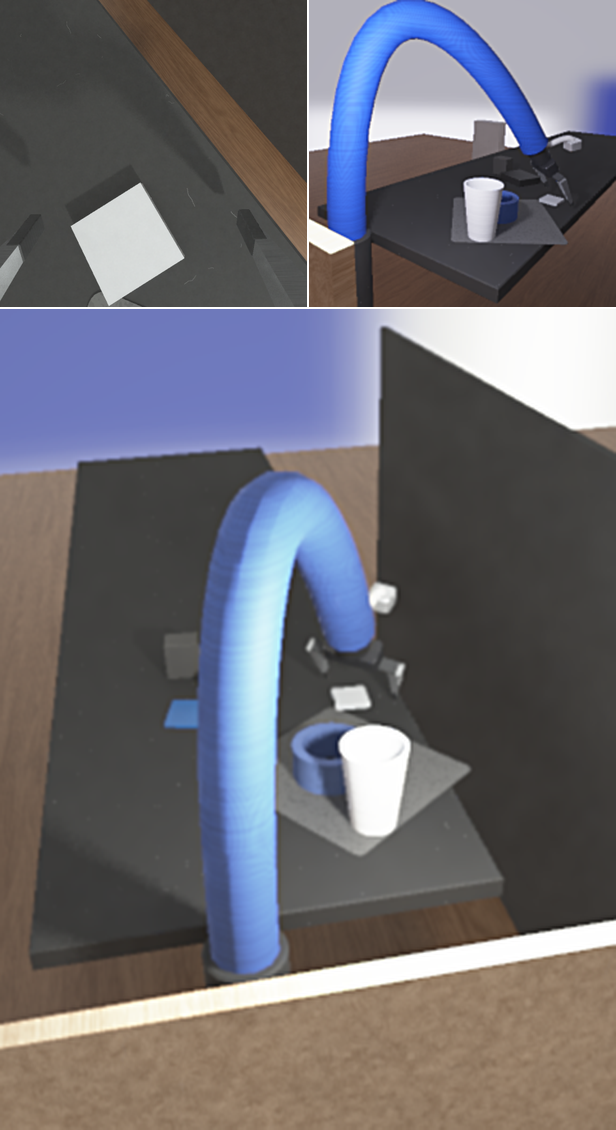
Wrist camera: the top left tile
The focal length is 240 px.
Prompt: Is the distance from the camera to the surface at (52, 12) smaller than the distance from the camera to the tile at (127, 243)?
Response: No

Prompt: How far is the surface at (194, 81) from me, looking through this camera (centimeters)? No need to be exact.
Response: 103 centimeters

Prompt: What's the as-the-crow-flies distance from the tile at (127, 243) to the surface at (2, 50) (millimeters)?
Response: 181 millimeters

